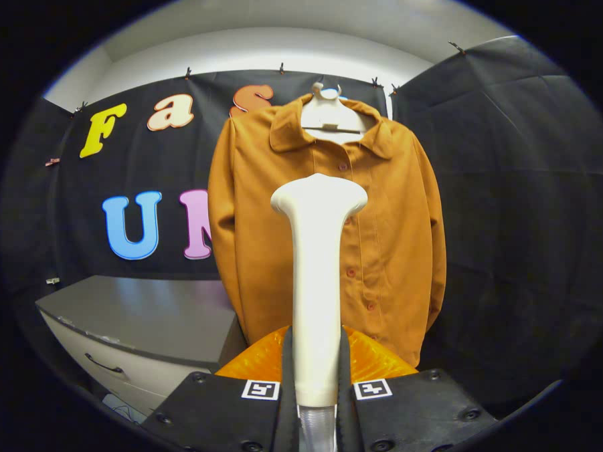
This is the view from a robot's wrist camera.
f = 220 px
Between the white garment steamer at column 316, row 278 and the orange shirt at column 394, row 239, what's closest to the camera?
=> the white garment steamer
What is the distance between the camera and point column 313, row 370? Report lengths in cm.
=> 9.2 centimetres
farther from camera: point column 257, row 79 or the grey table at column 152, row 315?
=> point column 257, row 79
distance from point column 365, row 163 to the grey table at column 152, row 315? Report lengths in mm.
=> 480 millimetres
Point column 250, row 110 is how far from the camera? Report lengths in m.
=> 0.853 metres
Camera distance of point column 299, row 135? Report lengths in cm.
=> 33.5 centimetres
